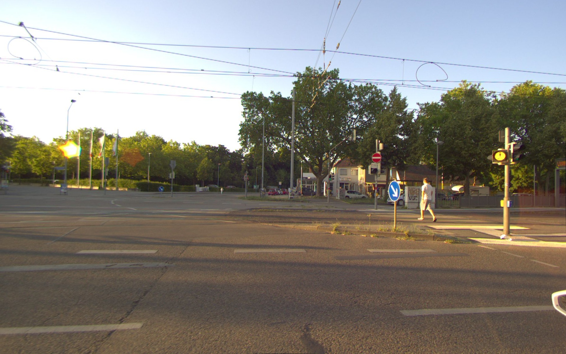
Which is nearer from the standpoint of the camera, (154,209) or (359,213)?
(154,209)

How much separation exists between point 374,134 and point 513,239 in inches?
914

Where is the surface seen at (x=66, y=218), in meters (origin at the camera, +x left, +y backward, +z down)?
(7.12, -9.44, 1.23)

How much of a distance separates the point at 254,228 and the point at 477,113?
34457 millimetres

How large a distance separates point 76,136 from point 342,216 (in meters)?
79.2

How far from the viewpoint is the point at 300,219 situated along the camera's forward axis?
1090 cm

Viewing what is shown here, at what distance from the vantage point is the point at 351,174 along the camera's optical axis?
67.9 metres

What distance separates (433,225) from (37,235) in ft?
37.4

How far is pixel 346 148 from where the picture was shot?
47084 mm

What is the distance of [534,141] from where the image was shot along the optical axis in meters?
33.8

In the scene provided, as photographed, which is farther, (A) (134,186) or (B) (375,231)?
(A) (134,186)

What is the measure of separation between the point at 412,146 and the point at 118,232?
2915 cm

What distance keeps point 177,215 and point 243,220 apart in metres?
2.80

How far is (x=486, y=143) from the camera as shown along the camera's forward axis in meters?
31.8

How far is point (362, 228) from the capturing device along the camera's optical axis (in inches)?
332

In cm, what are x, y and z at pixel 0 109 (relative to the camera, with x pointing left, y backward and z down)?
(4397, -4478, -1025)

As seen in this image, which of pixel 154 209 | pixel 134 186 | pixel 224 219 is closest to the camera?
pixel 224 219

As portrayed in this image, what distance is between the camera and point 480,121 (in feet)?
102

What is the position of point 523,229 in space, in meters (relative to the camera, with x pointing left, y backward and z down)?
(-7.99, -9.74, 1.62)

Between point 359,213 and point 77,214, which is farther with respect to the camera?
point 359,213

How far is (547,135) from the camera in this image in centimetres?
3429

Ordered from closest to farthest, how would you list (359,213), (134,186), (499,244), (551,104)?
(499,244) → (359,213) → (551,104) → (134,186)

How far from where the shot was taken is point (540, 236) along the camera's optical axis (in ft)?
28.7
